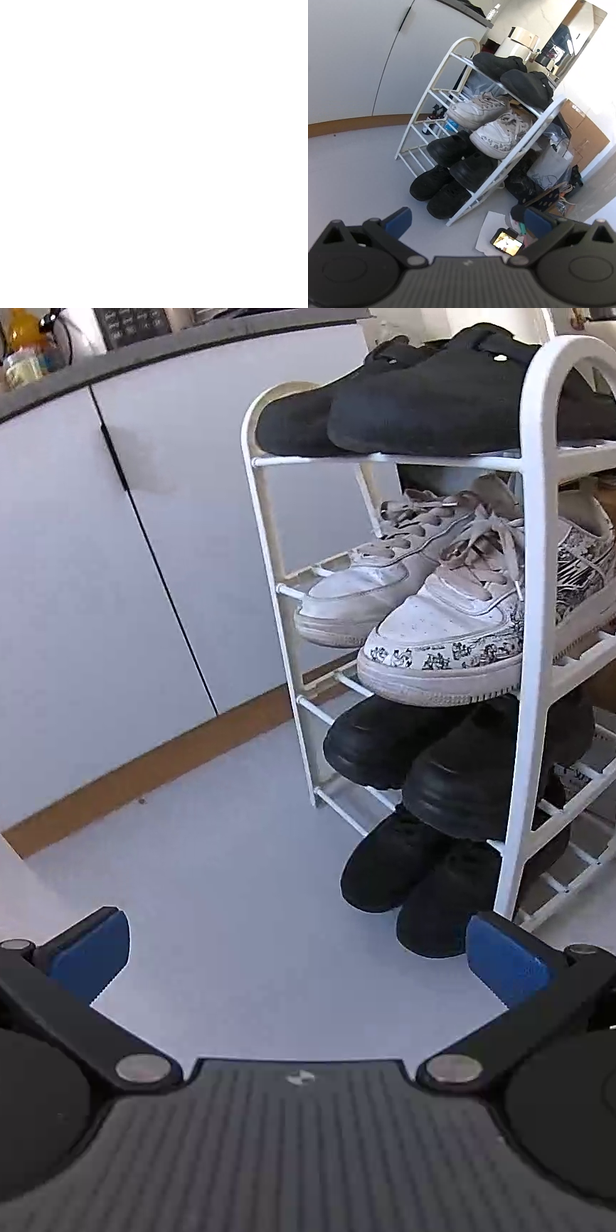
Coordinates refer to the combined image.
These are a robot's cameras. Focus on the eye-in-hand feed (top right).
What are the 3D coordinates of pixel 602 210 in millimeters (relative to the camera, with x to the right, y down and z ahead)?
(548, 208, 505)

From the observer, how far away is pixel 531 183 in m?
1.02

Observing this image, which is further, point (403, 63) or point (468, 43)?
point (468, 43)

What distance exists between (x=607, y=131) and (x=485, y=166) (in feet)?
3.69

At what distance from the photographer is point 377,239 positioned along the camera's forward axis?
7.1 cm

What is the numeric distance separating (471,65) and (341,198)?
2.159 feet

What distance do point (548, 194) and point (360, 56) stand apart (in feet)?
3.83

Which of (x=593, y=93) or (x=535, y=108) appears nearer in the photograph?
(x=535, y=108)

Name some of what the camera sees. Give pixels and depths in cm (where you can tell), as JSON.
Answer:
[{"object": "white tiered shoe rack", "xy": [519, 151]}, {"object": "phone", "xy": [507, 242], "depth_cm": 72.0}]

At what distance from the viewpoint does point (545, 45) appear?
119.8 centimetres

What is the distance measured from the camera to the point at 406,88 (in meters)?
0.86

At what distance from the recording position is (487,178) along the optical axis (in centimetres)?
59.9

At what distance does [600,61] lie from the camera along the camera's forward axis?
3.055 ft

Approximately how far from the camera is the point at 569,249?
0.06 meters

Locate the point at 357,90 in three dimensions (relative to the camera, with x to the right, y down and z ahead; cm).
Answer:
(-47.8, -29.7, 67.3)

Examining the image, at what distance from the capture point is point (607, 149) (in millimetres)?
1031

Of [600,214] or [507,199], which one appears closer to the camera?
[600,214]

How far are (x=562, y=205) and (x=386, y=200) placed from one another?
3.053 feet
